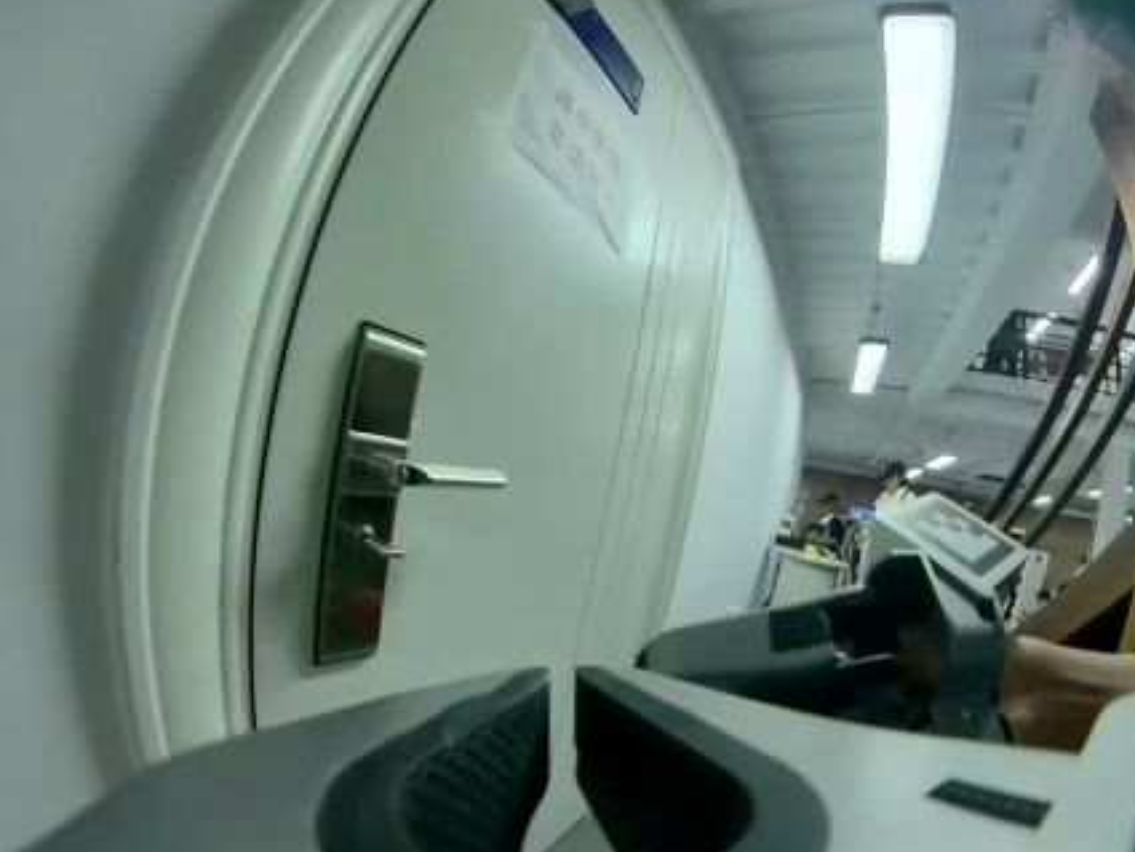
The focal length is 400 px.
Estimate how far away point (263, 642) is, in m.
0.295
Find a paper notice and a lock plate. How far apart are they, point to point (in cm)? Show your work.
Paper notice: at (580, 124), depth ≈ 47.9 cm
Lock plate: at (364, 498), depth ≈ 34.6 cm
Difference across the image ≈ 57.5 cm
Depth difference = 47.9 − 34.6 = 13.3 cm
Total distance = √(difference across the image² + depth difference²) = √(57.5² + 13.3²) = 59.0 cm
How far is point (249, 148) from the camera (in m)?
0.196
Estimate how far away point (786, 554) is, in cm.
260.9
